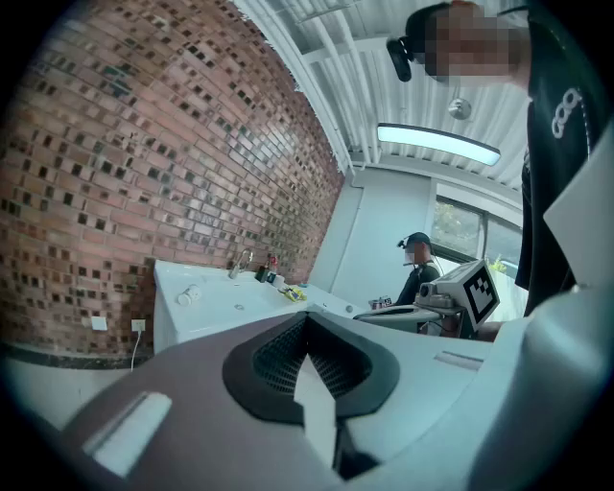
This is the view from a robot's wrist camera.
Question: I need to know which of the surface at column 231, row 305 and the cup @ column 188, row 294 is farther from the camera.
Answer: The surface at column 231, row 305.

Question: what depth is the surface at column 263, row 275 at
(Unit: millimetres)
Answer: That's 1163 mm.

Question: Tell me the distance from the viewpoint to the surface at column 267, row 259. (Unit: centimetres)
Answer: 130 cm from the camera.

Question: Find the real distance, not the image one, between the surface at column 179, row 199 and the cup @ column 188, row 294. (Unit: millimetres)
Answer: About 490 mm, straight-line.

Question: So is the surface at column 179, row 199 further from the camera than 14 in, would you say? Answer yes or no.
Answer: yes

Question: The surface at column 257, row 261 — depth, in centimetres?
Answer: Its depth is about 121 cm.

